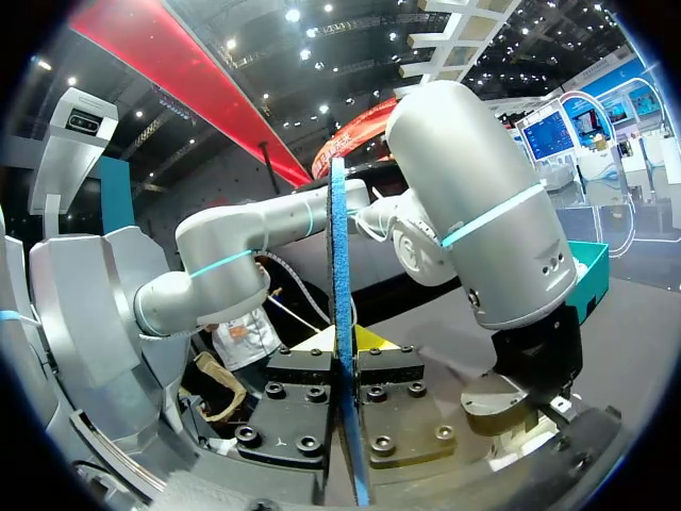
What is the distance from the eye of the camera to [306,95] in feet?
17.132

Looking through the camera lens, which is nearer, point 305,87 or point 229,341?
point 229,341

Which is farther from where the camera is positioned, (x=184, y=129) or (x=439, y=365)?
(x=184, y=129)

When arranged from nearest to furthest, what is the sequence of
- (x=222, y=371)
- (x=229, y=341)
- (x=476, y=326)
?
1. (x=476, y=326)
2. (x=229, y=341)
3. (x=222, y=371)

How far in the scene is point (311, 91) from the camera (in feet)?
16.804

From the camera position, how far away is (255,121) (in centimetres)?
501.1

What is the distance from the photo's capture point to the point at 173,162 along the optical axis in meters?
4.954

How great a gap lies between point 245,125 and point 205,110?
1.275 metres

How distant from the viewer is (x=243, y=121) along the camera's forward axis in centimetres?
475.3

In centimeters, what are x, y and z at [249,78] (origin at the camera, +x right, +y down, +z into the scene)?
(-228.6, -410.0, 404.3)

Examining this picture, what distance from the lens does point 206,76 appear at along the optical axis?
300.4 centimetres

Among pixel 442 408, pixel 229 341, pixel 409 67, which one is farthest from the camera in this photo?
pixel 409 67

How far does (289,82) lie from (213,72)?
215.1cm

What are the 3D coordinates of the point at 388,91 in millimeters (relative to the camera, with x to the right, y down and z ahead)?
(1466, -4931, 5862)

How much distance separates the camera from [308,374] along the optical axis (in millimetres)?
78

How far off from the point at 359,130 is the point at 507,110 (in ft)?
19.242

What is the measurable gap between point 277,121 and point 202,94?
273.3cm

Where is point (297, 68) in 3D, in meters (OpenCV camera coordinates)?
(-1.137, -4.424, 4.276)

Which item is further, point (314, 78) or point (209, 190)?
point (209, 190)

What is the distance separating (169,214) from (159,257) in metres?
7.384

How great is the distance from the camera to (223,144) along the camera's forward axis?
543.1 cm

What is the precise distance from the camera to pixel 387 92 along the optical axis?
19.290ft

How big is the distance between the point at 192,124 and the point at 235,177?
2.223 meters
